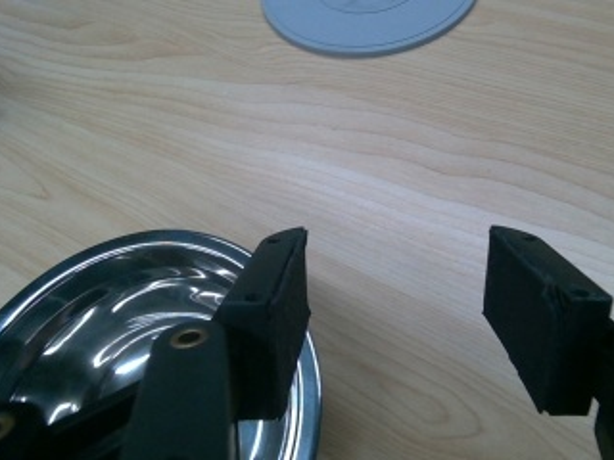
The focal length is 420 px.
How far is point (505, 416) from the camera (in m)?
0.167
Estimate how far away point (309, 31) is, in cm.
28.1
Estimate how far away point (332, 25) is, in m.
0.282
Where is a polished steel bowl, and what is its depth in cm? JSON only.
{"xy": [58, 351], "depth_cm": 17.0}
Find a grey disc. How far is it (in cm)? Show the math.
Pixel: (342, 27)
Endpoints: (273, 28), (449, 28)
Span in pixels = 449 − 273 = 176 px
Real span ≈ 12.0 cm
Depth = focal length × real span ÷ span in pixels = 420 × 12.0 ÷ 176 = 28.6 cm
